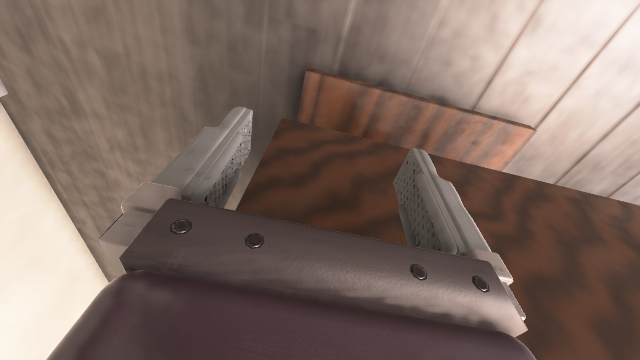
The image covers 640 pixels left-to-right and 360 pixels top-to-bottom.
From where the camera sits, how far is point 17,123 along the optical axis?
1.962ft

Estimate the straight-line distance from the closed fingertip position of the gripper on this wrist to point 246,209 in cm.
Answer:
6.6

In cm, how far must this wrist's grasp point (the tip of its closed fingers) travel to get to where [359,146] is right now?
11.5

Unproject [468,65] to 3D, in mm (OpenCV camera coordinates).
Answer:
(266, -205, 441)

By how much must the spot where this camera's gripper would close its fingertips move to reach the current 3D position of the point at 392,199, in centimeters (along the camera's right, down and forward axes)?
(5.4, 3.5, 5.0)

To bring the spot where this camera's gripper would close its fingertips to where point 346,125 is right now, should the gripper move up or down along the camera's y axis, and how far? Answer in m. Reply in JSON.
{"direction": "up", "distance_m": 0.089}

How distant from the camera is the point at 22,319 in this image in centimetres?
72.8

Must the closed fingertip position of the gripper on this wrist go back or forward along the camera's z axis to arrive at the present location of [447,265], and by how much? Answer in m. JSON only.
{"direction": "back", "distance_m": 0.084}

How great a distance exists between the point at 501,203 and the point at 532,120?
0.385 meters

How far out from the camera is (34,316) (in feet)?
2.504

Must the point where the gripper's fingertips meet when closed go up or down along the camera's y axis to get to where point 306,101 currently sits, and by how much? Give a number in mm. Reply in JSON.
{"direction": "up", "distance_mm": 130}

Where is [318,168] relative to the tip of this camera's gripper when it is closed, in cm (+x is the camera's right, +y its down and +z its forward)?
(-0.7, 0.9, 6.1)

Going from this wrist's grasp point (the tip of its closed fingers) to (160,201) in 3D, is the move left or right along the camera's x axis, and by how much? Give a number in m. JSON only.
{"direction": "left", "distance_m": 0.053}

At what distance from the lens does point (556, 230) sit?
0.220m

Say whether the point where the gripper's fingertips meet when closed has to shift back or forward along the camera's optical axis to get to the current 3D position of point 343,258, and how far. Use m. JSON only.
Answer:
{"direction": "back", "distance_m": 0.089}

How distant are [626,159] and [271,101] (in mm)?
764

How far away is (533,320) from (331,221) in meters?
0.131

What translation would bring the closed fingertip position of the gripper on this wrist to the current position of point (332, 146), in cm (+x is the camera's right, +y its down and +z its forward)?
(0.7, -1.4, 9.5)

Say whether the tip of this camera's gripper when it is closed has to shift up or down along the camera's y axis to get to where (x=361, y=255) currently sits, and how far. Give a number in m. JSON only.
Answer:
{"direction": "down", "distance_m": 0.039}

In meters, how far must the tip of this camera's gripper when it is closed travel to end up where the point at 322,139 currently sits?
0.104
